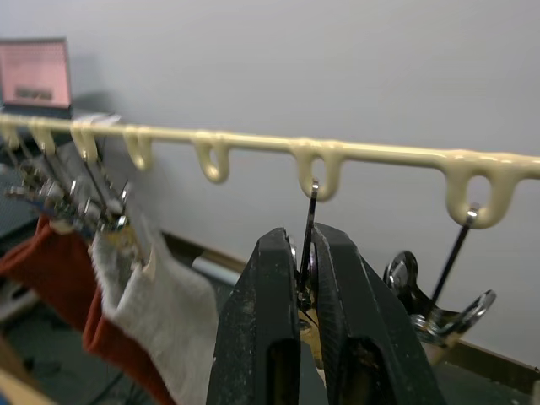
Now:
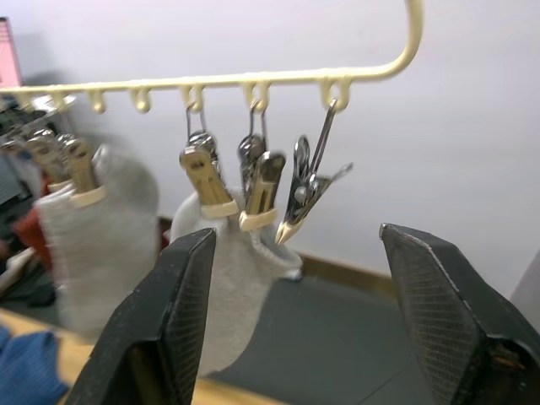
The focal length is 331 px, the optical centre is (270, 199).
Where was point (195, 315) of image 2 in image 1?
on the gripper
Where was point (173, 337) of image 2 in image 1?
on the gripper
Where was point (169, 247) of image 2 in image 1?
on the gripper
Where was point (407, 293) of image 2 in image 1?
on the gripper
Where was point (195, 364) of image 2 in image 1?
on the gripper
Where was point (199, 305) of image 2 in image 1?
on the gripper
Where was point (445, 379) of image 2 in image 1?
on the gripper
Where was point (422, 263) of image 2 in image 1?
on the gripper
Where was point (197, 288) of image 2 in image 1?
on the gripper
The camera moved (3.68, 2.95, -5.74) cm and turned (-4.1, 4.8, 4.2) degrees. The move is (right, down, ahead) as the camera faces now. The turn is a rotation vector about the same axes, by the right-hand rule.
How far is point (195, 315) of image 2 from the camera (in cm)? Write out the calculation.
In image 1: it moves with the camera, so can't triangulate
Depth ≈ 7.6 cm
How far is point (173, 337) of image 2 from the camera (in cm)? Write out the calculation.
In image 1: it moves with the camera, so can't triangulate
Depth ≈ 6.3 cm
